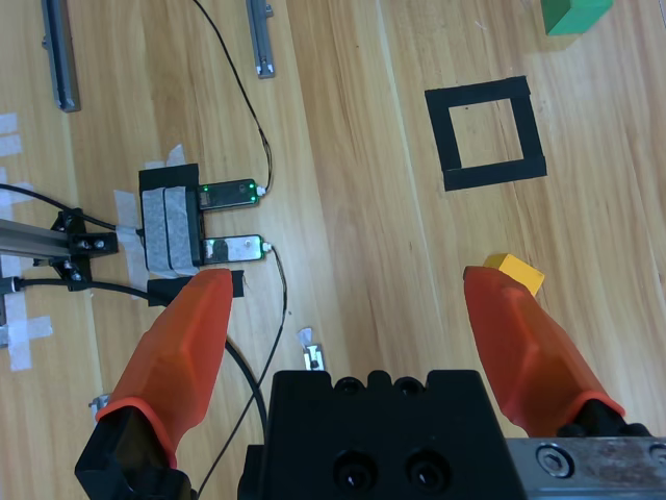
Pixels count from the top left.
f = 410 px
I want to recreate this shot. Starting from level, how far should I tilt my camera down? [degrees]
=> 84 deg
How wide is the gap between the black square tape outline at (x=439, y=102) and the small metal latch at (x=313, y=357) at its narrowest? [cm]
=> 18.9 centimetres
